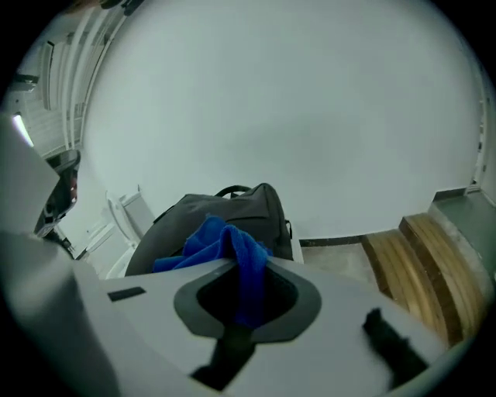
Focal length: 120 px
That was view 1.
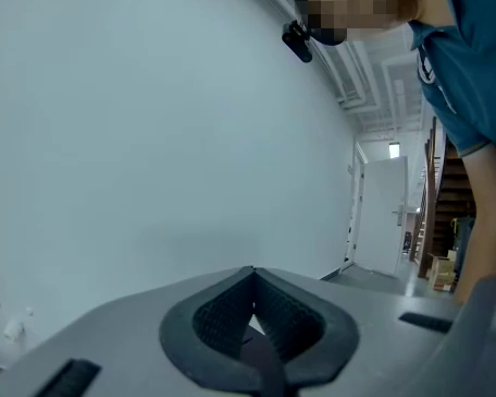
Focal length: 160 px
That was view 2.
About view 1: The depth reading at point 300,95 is 0.392m.
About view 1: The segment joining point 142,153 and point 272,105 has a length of 1.116m.
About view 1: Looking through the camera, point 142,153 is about 0.802m away.
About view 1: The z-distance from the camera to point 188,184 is 0.837m.
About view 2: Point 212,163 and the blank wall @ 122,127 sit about 0.385m from each other.
